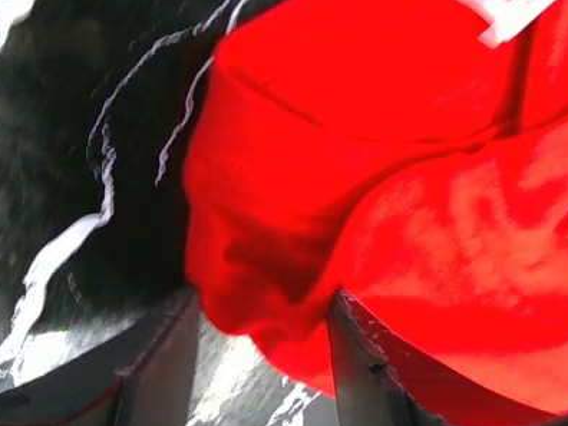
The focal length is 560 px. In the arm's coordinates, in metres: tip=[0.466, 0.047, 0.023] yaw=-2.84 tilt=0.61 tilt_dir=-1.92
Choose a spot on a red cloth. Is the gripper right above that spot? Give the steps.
Red cloth: at (515, 198)
Going straight down, the gripper lands at: (260, 304)
Error right in the picture ≈ 0.077 m
Error up in the picture ≈ 0.023 m
Picture right, in the arm's axes = (cos(yaw), sin(yaw)) = (cos(-2.84), sin(-2.84)) = (-0.955, -0.297)
Picture up, in the arm's axes = (-sin(yaw), cos(yaw)) = (0.297, -0.955)
Move = error right × picture right + error up × picture up = 0.077 × (-0.955, -0.297) + 0.023 × (0.297, -0.955) = (-0.067, -0.045) m
Goal = tip + move = (0.466, 0.047) + (-0.067, -0.045) = (0.399, 0.002) m
Length of the move = √((-0.067)² + (-0.045)²) = 0.081 m
Lined up (within 0.02 m)? 0.081 ≥ 0.02, so no
